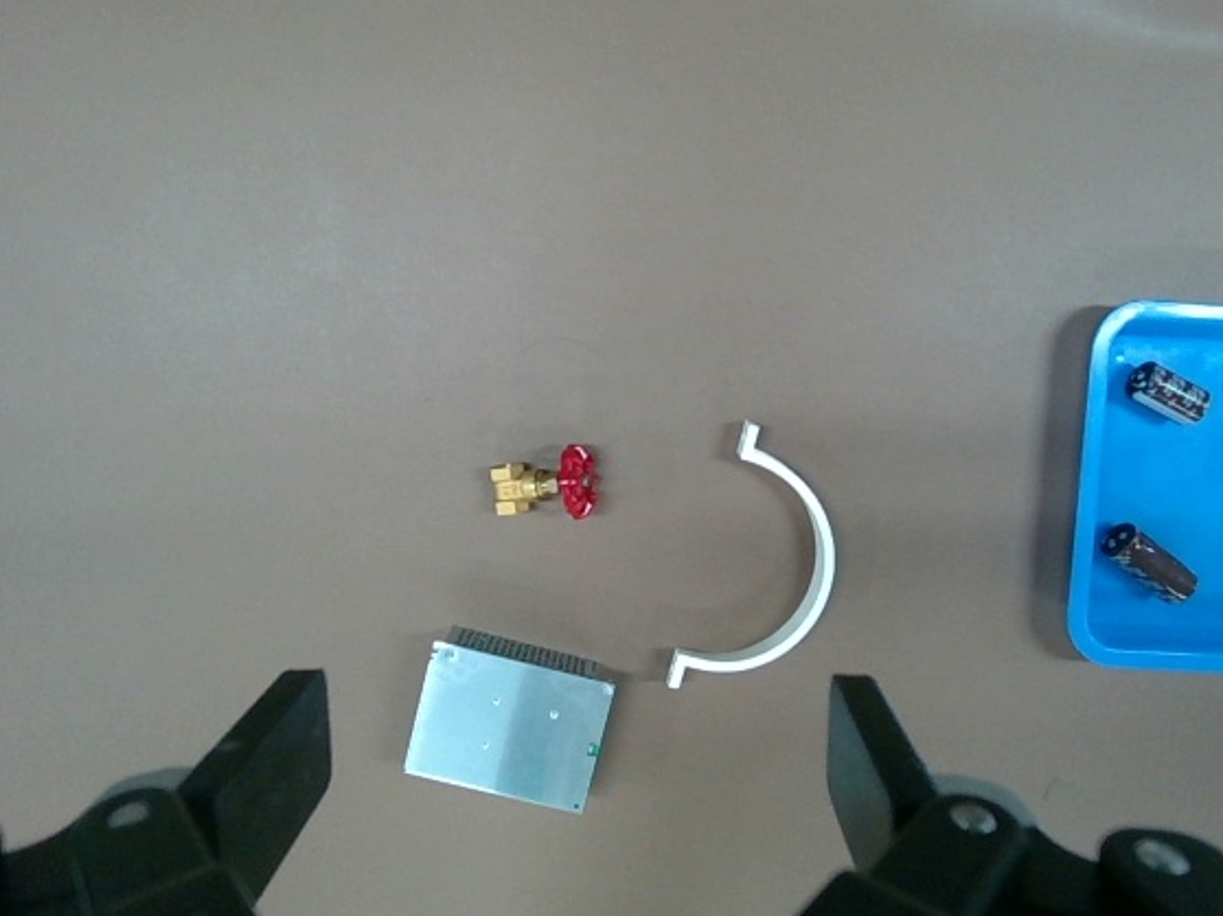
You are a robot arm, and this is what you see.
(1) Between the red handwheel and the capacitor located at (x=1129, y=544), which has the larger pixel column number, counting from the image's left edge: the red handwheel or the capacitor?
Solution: The capacitor.
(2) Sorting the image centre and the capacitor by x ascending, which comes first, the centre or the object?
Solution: The centre.
